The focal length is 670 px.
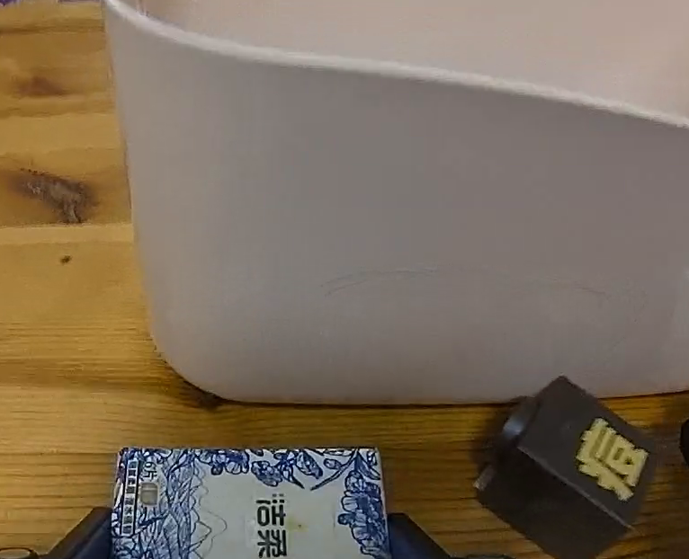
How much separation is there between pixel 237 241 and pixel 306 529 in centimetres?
6.0

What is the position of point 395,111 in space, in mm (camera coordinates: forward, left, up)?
(110, -9, 28)

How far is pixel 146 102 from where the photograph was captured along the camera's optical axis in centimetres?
11.7

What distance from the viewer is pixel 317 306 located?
151 millimetres

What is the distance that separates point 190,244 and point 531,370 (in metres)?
0.102

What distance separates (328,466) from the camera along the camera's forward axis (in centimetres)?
14.1

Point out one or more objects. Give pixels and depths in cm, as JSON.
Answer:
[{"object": "blue-and-white floral box", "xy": [251, 550], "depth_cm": 12.5}, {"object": "gold character", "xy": [612, 459], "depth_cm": 16.8}, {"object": "beige plastic basket", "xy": [431, 208], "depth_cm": 12.9}]

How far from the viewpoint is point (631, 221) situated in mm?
137

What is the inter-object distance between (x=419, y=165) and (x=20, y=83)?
0.257 metres

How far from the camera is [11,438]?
0.168 meters

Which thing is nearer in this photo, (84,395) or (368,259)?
(368,259)

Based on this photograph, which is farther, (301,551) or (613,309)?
(613,309)

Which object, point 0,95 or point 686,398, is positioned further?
point 0,95

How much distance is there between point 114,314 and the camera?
206 mm

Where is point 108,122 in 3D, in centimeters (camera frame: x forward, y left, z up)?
(28.0, 10.2, 7.2)

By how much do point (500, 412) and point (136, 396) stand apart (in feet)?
0.371

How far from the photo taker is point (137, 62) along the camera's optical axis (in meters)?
0.111

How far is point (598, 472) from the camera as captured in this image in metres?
0.165
